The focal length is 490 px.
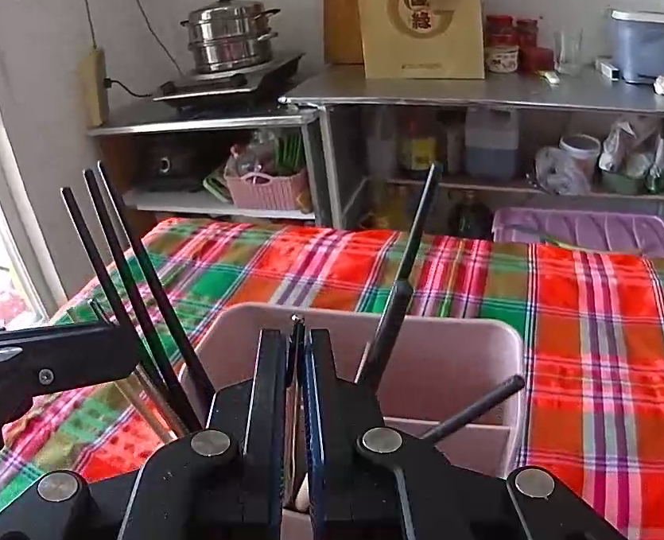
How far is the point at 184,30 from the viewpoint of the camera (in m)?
1.523

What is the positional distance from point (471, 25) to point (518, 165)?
0.467 meters

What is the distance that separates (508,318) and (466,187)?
3.446 ft

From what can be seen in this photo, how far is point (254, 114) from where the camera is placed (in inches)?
44.78

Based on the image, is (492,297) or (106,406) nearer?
(106,406)

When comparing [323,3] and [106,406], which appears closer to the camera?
[106,406]

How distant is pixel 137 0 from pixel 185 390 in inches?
62.59

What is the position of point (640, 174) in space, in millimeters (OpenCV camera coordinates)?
(901, -249, 1196)

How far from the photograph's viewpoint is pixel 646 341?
36.7 cm

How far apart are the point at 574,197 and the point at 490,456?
4.287ft

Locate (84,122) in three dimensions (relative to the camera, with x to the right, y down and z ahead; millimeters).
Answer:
(-736, -431, 1282)

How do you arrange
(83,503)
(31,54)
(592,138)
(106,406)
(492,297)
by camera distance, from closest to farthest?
(83,503) < (106,406) < (492,297) < (31,54) < (592,138)

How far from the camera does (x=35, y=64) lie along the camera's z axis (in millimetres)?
1078

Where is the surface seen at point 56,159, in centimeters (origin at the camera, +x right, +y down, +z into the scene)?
(-79.0, -30.6, 122.2)

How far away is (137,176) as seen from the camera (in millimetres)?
1519

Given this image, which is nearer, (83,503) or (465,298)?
(83,503)

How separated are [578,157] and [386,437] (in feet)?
4.565

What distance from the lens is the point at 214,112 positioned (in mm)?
1188

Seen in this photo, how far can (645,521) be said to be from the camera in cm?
23.5

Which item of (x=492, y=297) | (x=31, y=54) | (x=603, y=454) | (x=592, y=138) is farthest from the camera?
(x=592, y=138)

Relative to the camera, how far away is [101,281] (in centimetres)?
18.3

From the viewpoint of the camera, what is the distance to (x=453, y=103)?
3.282 feet

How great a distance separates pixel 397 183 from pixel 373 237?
96.1 centimetres
